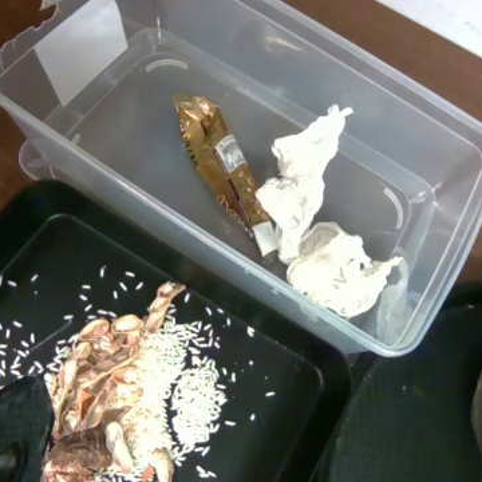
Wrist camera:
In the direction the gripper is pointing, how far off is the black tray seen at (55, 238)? about 23 centimeters
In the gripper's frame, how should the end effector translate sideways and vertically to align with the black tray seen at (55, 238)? left by 16 centimeters, down by 7 centimeters
